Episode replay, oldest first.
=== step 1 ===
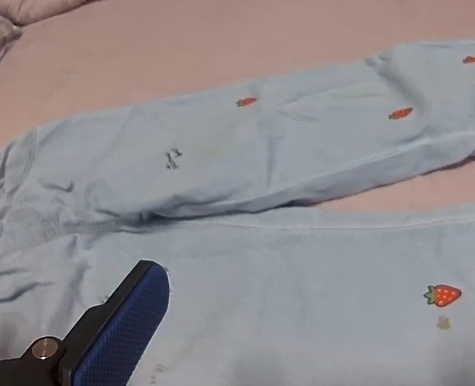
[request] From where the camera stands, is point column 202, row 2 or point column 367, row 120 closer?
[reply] point column 367, row 120
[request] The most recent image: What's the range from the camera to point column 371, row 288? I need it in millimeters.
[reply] about 201 millimeters
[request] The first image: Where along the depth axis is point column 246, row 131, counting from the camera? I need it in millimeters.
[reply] about 296 millimeters
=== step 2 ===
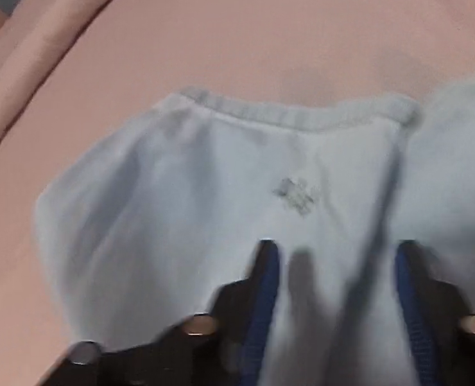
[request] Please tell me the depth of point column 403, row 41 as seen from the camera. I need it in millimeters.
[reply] about 165 millimeters
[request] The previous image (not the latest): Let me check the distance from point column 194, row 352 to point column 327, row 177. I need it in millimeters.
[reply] about 134 millimeters
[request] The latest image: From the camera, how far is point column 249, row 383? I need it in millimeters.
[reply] about 77 millimeters
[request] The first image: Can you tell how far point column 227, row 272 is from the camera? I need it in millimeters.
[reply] about 232 millimeters
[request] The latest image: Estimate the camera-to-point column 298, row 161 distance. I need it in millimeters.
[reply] about 161 millimeters
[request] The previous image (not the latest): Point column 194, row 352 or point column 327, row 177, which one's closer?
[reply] point column 194, row 352
